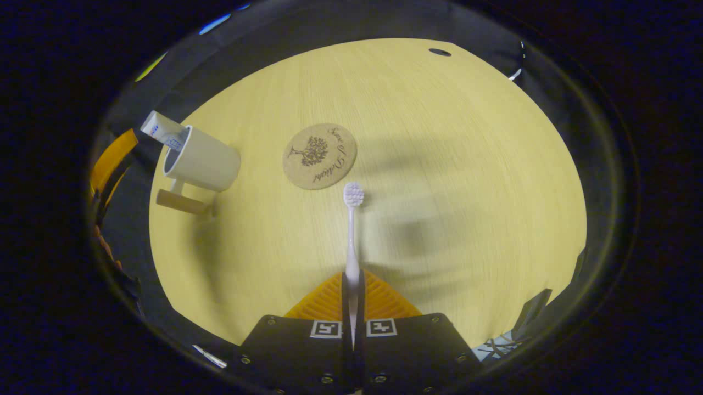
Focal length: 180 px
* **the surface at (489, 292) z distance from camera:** 5.9 inches
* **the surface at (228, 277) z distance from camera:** 8.6 inches
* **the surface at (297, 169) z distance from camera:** 8.6 inches
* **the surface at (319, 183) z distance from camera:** 8.3 inches
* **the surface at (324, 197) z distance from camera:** 8.2 inches
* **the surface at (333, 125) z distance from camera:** 8.8 inches
